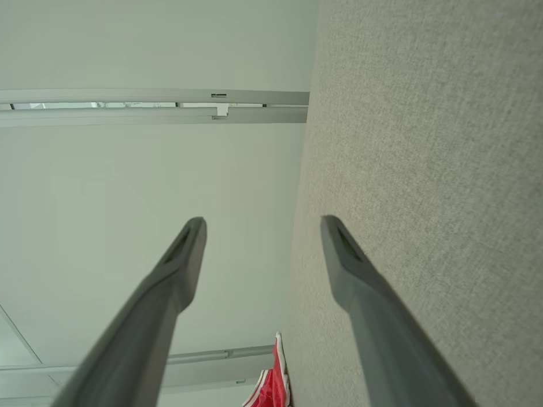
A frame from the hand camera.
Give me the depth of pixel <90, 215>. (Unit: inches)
29.8in.
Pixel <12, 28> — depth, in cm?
51.6cm.
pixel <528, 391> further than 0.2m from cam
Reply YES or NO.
NO.
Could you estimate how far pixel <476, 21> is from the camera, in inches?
5.1in.
